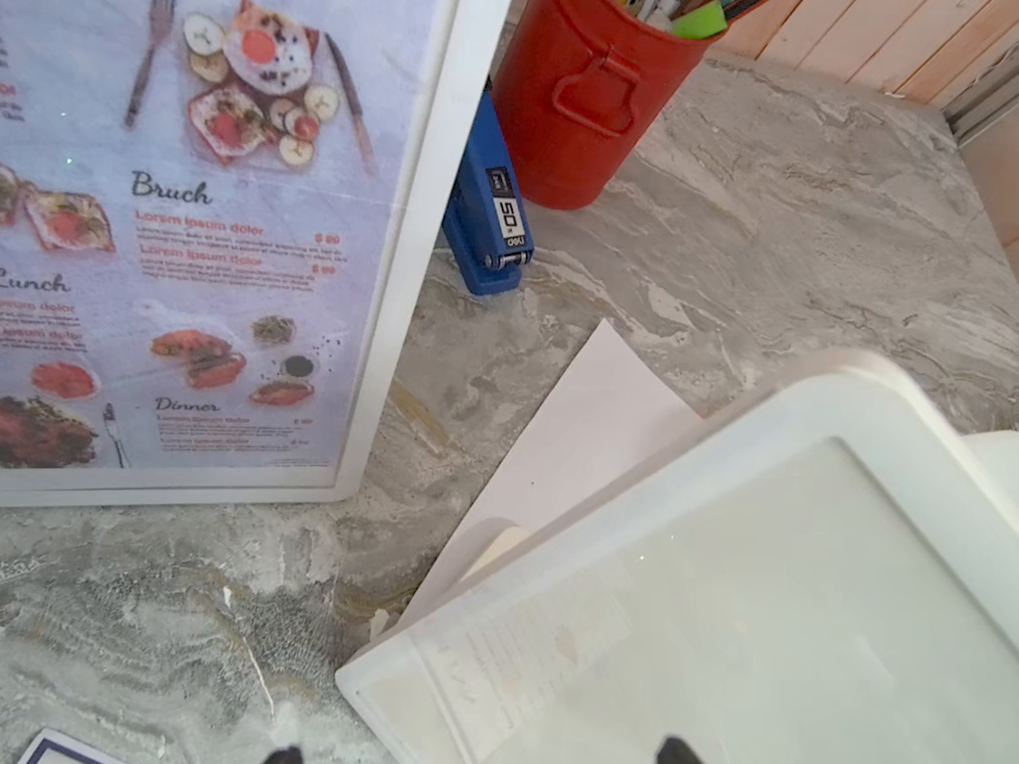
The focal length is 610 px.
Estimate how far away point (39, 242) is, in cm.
14.4
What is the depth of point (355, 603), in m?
0.26
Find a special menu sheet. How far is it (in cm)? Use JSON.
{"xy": [50, 107], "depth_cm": 12.2}
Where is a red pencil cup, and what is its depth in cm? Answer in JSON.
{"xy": [587, 81], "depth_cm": 29.2}
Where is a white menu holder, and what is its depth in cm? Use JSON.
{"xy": [811, 601], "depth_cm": 11.4}
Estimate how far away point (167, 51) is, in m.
0.12
